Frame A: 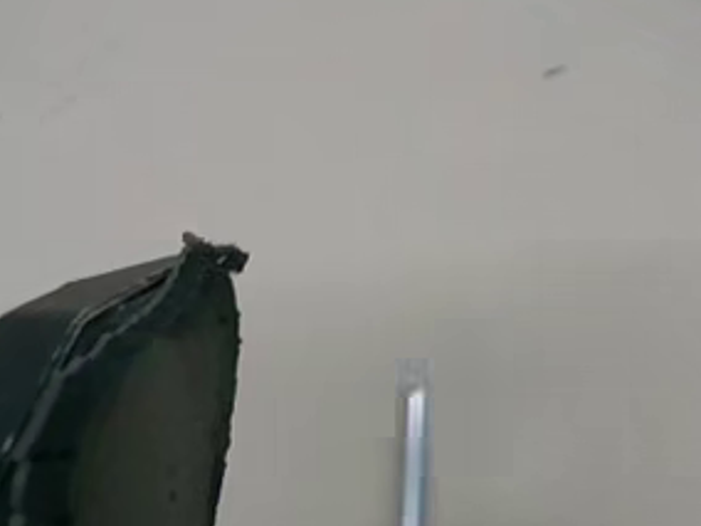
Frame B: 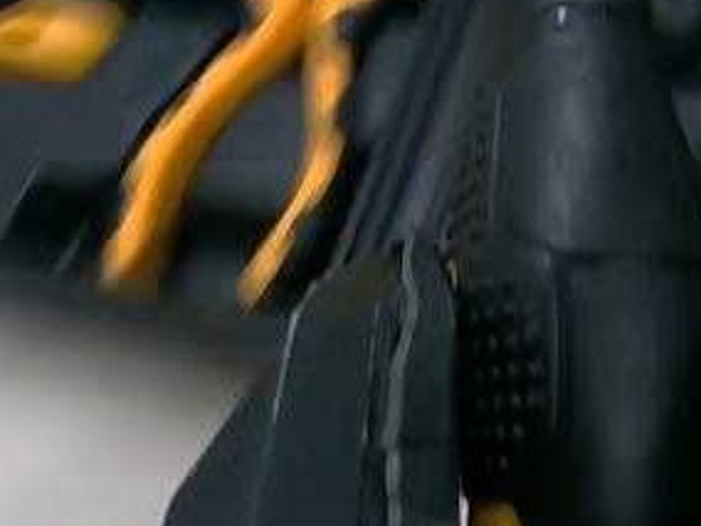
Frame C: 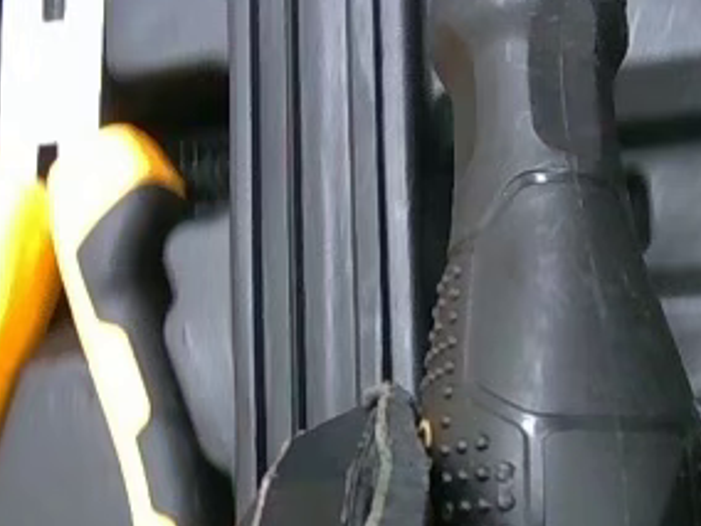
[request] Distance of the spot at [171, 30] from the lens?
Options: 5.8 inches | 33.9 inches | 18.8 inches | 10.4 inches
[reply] 5.8 inches
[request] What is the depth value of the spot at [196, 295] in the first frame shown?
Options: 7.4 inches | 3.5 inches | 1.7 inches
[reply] 3.5 inches
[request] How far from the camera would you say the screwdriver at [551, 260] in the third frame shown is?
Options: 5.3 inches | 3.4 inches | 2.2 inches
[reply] 3.4 inches
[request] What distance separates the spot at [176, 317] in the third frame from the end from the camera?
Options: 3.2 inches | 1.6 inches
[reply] 3.2 inches
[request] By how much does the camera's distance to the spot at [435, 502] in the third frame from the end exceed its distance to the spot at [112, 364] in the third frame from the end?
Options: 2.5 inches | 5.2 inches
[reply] 5.2 inches
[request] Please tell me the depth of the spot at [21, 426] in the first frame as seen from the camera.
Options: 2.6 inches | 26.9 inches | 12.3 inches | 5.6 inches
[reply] 2.6 inches
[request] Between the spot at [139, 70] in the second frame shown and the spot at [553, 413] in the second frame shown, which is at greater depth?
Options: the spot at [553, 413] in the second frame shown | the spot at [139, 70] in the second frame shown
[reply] the spot at [139, 70] in the second frame shown
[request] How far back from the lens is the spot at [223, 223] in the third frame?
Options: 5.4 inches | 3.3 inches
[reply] 5.4 inches
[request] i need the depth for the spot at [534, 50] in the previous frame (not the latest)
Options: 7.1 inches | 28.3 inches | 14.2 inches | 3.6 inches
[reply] 3.6 inches
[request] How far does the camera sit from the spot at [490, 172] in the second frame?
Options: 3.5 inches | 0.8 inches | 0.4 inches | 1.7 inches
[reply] 3.5 inches
